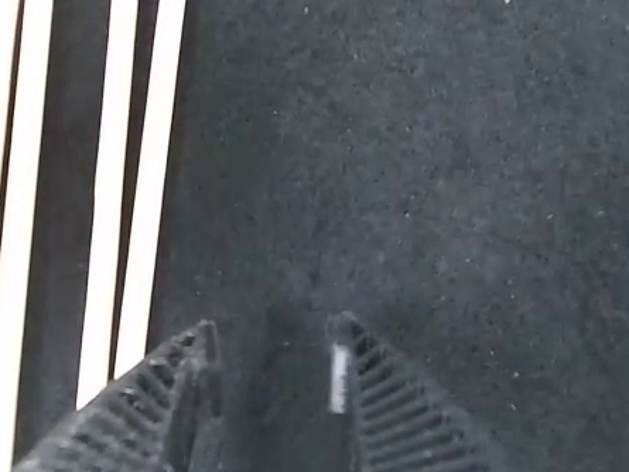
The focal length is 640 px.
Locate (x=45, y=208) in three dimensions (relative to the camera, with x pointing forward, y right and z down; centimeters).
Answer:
(14.7, -6.3, -0.6)

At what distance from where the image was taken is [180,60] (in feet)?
0.513

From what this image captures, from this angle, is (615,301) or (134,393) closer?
(134,393)

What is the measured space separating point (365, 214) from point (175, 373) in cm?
6.3

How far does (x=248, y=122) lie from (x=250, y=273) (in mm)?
37

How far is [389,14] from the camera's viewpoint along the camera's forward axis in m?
0.164

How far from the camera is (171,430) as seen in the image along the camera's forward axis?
0.102 meters

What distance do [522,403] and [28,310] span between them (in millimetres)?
116

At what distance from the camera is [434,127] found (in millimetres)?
161

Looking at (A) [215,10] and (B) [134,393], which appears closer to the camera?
(B) [134,393]

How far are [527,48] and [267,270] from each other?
0.086 meters

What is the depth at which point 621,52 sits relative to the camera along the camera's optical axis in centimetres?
17.0

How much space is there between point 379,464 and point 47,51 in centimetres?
12.1

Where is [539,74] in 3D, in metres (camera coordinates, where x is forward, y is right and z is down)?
(0.166, 0.056, -0.040)

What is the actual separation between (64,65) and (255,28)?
47 mm

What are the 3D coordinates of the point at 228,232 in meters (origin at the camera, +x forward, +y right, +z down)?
(0.151, -0.020, -0.001)

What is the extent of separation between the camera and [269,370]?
0.482ft

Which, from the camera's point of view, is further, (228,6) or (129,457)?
(228,6)

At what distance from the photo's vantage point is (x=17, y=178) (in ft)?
0.478

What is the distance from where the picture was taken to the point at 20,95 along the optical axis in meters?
0.149

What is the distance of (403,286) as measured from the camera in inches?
6.07
